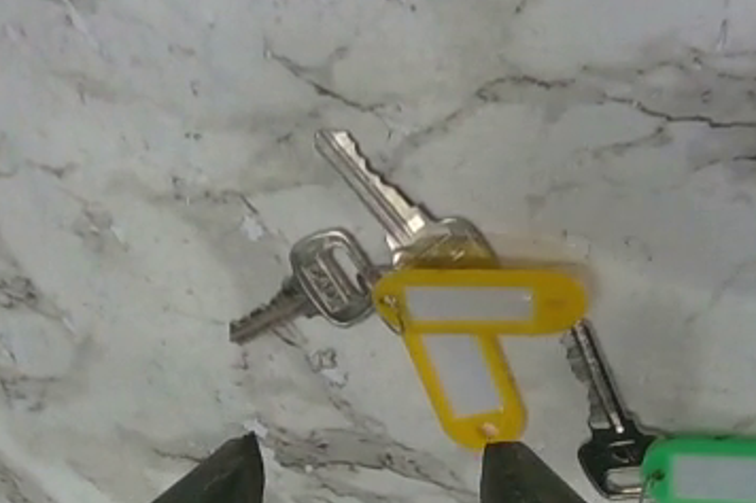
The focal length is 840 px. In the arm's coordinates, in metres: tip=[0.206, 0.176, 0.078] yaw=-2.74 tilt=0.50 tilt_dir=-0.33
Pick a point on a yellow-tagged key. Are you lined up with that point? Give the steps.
Yellow-tagged key: pixel (474, 302)
Where the gripper would land: (469, 307)
Error right in the picture ≈ 0.001 m
Error up in the picture ≈ 0.002 m
Picture right, in the arm's axes = (cos(yaw), sin(yaw)) = (cos(-2.74), sin(-2.74)) = (-0.920, -0.391)
Picture up, in the arm's axes = (-sin(yaw), cos(yaw)) = (0.391, -0.920)
Move = error right × picture right + error up × picture up = 0.001 × (-0.920, -0.391) + 0.002 × (0.391, -0.920) = (0.000, -0.002) m
Target = tip + move = (0.206, 0.176) + (0.000, -0.002) = (0.206, 0.174) m
Distance to move = √(0.000² + (-0.002)²) = 0.002 m
Lined up (within 0.02 m)? 0.002 < 0.02, so yes
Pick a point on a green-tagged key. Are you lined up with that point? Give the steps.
Green-tagged key: pixel (752, 478)
Where the gripper would land: (469, 307)
Error right in the picture ≈ 0.070 m
Error up in the picture ≈ -0.035 m
Picture right, in the arm's axes = (cos(yaw), sin(yaw)) = (cos(-2.74), sin(-2.74)) = (-0.920, -0.391)
Picture up, in the arm's axes = (-sin(yaw), cos(yaw)) = (0.391, -0.920)
Move = error right × picture right + error up × picture up = 0.070 × (-0.920, -0.391) + (-0.035) × (0.391, -0.920) = (-0.078, 0.005) m
Target = tip + move = (0.206, 0.176) + (-0.078, 0.005) = (0.128, 0.181) m
Distance to move = √((-0.078)² + 0.005²) = 0.078 m
Lined up (within 0.02 m)? 0.078 ≥ 0.02, so no
